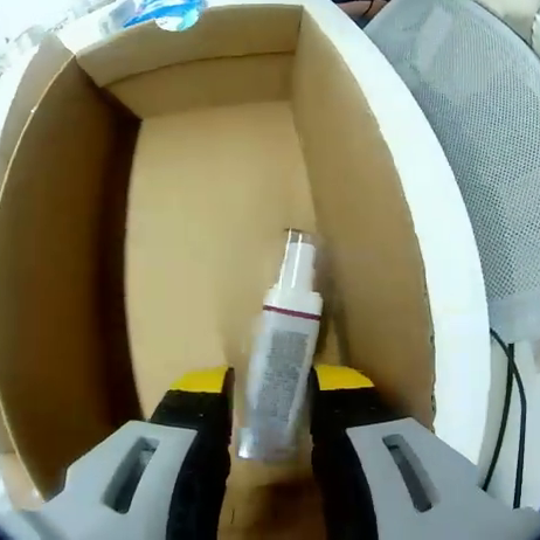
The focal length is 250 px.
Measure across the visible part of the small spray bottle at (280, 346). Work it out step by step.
Physical size ~ 2.7 cm
Edges: (253, 341), (314, 353)
Size in pixels = sqrt((314 - 253)**2 + (353 - 341)**2) = 62 px
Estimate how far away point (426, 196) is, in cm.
16.3
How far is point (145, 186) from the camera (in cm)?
15.0
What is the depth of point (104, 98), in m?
0.123
